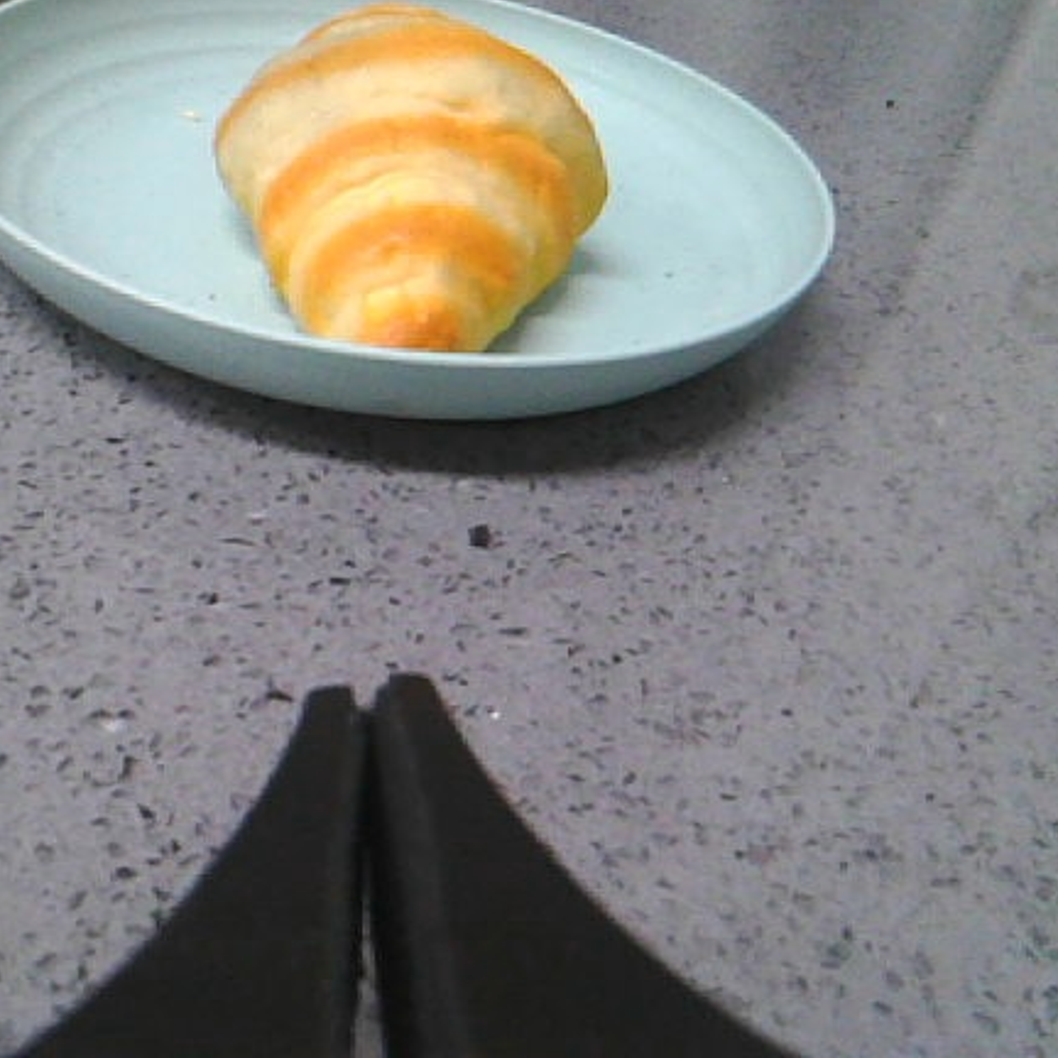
If an object sitting exactly at the photo's centre swapped places with the pale green plate at column 79, row 155, which way would the pale green plate at column 79, row 155 move, left or right?

right

If the robot shifts sideways to the camera's right, does it go toward or away from the pale green plate at column 79, row 155?

away from

